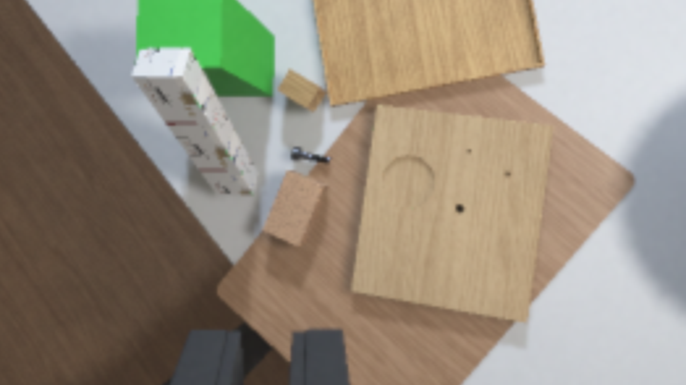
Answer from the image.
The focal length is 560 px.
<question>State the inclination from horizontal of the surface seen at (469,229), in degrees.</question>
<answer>0</answer>
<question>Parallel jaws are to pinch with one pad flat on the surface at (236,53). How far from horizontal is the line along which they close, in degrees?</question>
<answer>0</answer>
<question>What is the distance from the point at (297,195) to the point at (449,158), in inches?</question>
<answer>6</answer>
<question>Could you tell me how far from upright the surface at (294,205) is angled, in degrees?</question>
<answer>90</answer>
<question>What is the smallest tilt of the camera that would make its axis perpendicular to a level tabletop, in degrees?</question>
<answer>9</answer>
